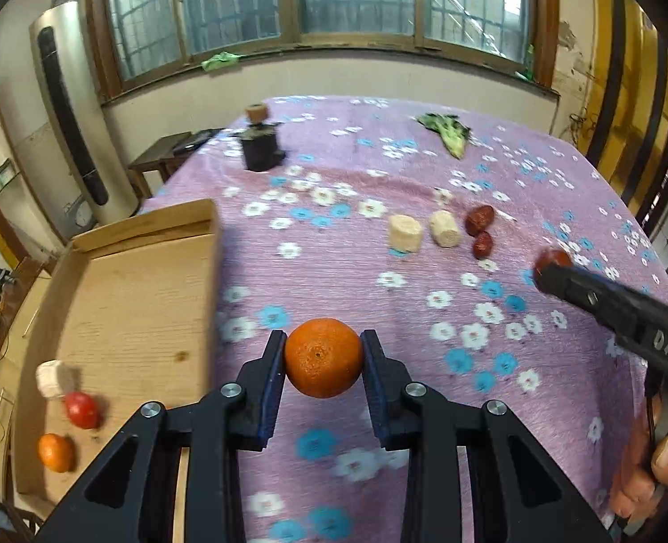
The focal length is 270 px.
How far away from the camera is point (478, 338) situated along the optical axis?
0.191 m

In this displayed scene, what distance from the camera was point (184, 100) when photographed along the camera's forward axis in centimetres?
116.4

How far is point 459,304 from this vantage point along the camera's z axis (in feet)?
0.696

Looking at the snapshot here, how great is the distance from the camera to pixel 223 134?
45.1 cm

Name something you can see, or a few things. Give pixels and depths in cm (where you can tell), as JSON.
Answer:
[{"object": "purple flowered tablecloth", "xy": [381, 295], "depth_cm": 22.1}, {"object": "orange tangerine", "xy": [324, 358], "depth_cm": 10.0}, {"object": "red fruit", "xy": [82, 409]}, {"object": "green leafy vegetable", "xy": [447, 128], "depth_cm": 42.2}, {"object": "white chunk", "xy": [51, 378]}, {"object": "open cardboard box", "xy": [127, 295], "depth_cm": 20.7}]

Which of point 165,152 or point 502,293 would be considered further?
point 165,152

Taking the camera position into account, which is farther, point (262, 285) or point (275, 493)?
point (262, 285)

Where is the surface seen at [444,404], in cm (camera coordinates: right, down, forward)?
(3.4, 4.0, 7.1)

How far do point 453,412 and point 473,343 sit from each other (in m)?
0.136

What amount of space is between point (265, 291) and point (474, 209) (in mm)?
224

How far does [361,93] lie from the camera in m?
1.102

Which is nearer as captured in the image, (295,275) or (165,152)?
(295,275)

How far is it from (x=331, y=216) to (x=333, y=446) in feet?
0.721

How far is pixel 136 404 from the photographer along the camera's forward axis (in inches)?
5.62

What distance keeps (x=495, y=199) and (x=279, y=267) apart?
28.3cm

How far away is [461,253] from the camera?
250 mm

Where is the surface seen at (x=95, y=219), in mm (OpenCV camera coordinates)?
(-1872, -403, 1526)

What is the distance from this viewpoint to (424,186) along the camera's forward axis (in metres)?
0.295
